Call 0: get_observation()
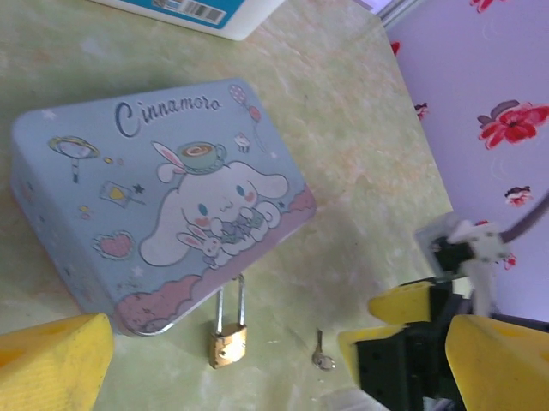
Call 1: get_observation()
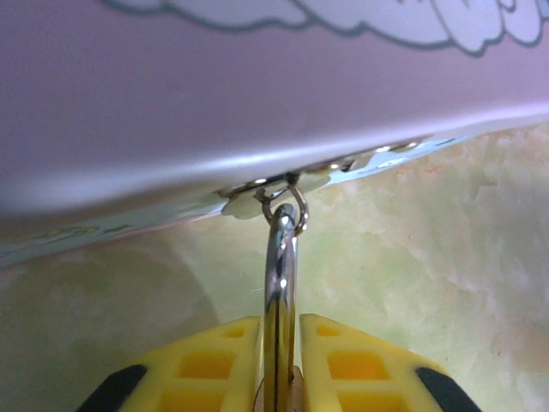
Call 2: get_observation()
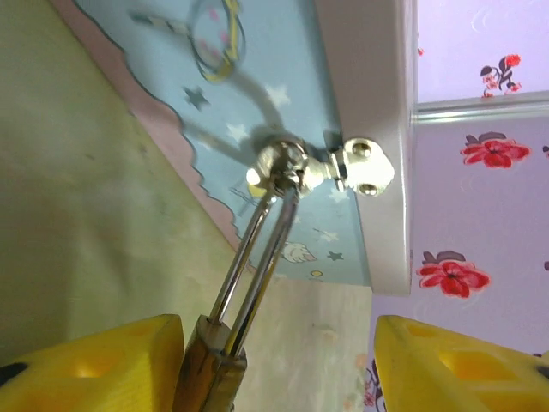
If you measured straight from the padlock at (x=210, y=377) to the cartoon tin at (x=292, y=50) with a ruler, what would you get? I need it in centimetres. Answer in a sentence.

The padlock at (x=210, y=377) and the cartoon tin at (x=292, y=50) sit about 7.4 cm from each other.

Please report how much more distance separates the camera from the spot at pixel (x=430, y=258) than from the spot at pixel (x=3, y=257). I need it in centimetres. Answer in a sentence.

The spot at pixel (x=430, y=258) is more remote from the camera than the spot at pixel (x=3, y=257) by 58.2 cm.

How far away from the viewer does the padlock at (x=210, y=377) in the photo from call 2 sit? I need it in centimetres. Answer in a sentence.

The estimated depth of the padlock at (x=210, y=377) in the photo from call 2 from the camera is 7.8 cm.

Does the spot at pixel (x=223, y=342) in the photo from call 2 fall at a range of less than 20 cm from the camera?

yes

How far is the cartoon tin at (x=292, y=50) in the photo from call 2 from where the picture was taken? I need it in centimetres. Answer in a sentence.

The estimated depth of the cartoon tin at (x=292, y=50) in the photo from call 2 from the camera is 6.9 cm.

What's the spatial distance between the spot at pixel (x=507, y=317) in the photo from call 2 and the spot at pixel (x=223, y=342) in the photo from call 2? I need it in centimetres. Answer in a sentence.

The spot at pixel (x=507, y=317) in the photo from call 2 and the spot at pixel (x=223, y=342) in the photo from call 2 are 65.7 cm apart.

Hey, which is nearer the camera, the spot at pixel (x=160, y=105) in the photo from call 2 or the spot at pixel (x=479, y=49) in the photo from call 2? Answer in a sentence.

Looking at the spot at pixel (x=160, y=105) in the photo from call 2 and the spot at pixel (x=479, y=49) in the photo from call 2, the camera sits closer to the spot at pixel (x=160, y=105) in the photo from call 2.

